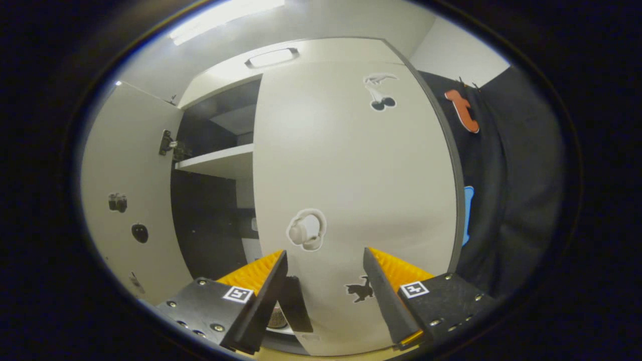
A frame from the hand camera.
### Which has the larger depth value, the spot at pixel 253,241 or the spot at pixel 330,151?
the spot at pixel 253,241

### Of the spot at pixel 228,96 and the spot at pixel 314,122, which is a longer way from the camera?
the spot at pixel 228,96

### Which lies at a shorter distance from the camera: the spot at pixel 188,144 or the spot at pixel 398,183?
the spot at pixel 398,183

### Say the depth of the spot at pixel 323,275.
~15.6 centimetres

